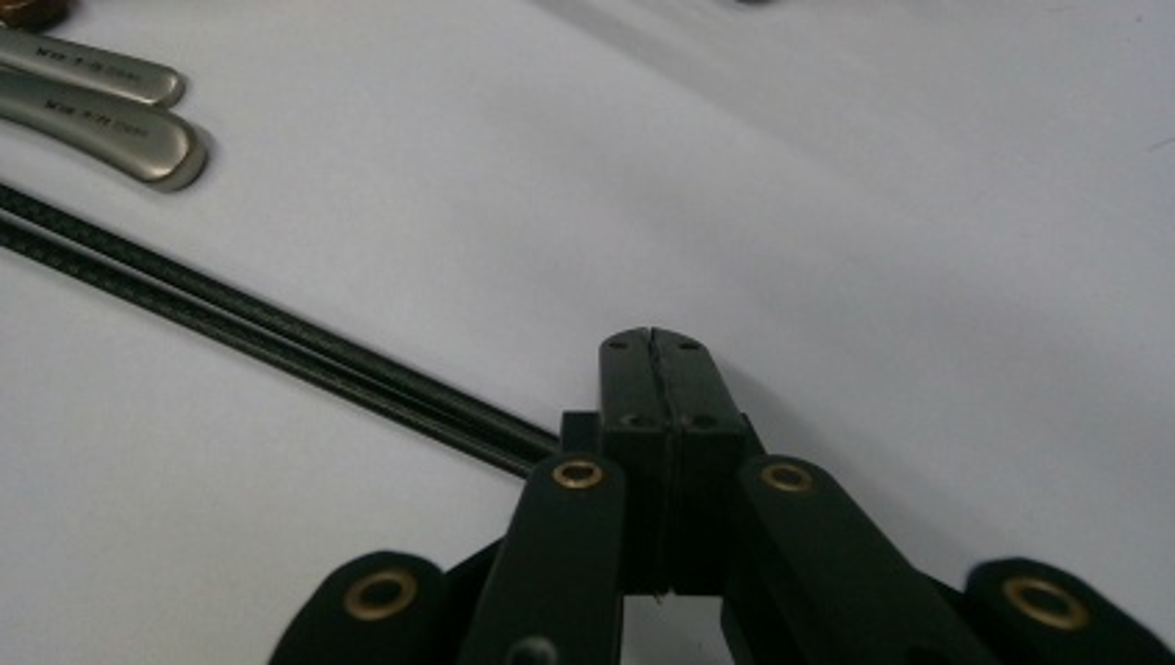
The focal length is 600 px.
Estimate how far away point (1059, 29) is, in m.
0.147
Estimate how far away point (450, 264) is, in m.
0.127
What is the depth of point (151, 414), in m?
0.115
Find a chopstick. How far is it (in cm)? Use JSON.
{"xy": [128, 270], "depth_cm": 13.0}
